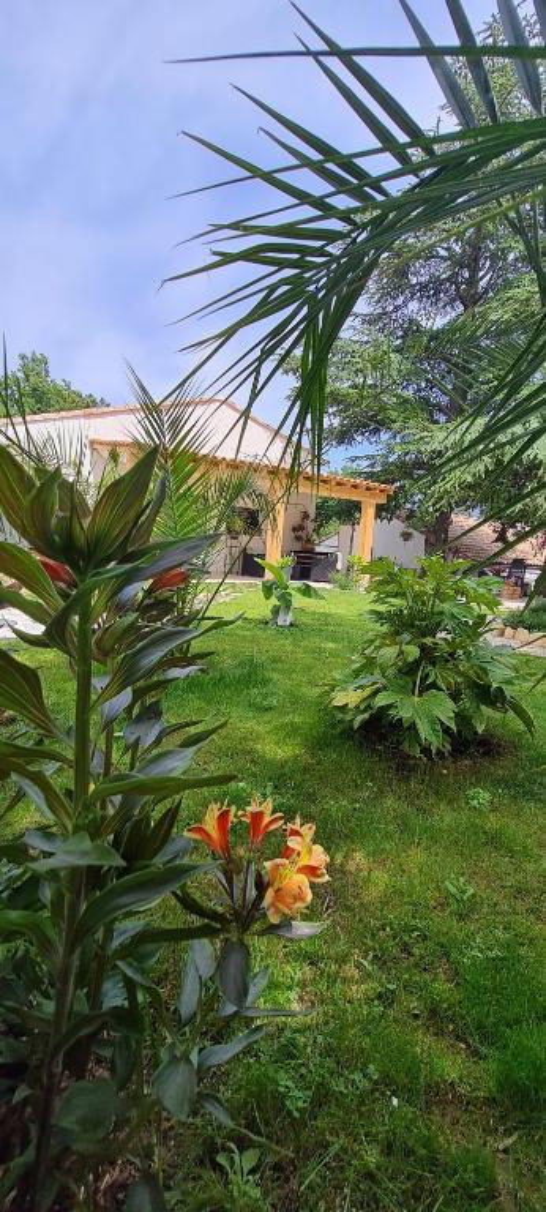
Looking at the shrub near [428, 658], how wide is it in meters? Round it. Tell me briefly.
Probably around 1.1 metres.

